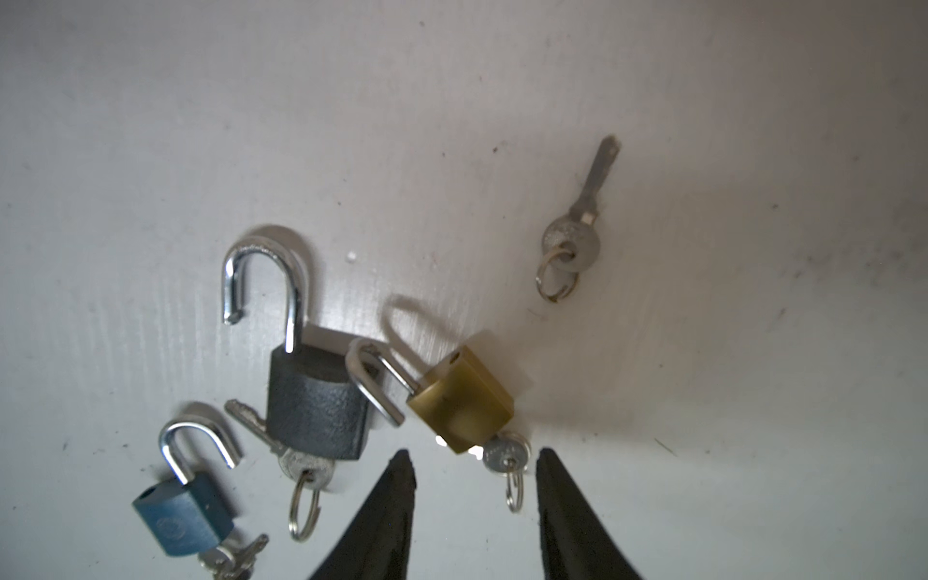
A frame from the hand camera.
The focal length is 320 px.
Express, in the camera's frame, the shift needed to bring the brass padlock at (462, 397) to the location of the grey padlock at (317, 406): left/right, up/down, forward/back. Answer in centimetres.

4.3 to the left, 0.2 down and 0.2 back

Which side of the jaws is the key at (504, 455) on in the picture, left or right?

right

